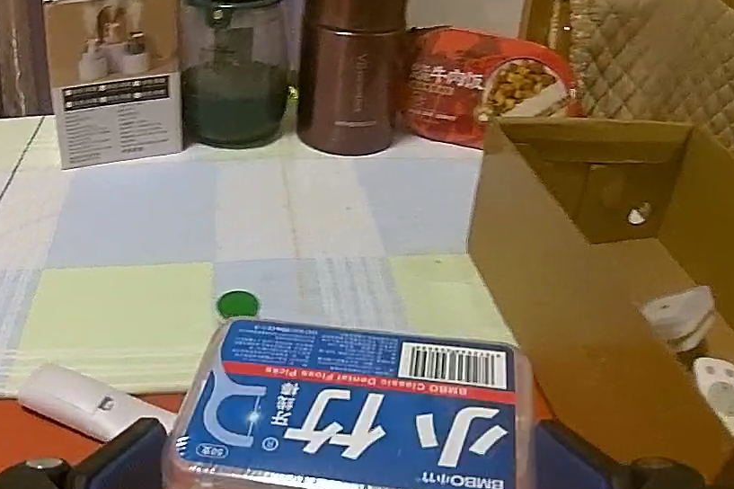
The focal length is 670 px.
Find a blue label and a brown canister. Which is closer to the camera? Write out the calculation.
Blue label: at (296, 404), depth ~ 14.8 cm
Brown canister: at (356, 2), depth ~ 62.9 cm
Comparison: 14.8 < 62.9
Closer to the camera: blue label
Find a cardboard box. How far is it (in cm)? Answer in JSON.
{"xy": [110, 22], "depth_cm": 58.1}
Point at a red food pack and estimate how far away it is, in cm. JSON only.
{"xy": [470, 79], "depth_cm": 72.3}
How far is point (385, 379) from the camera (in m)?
0.154
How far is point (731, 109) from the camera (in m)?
0.862
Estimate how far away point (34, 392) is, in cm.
40.2
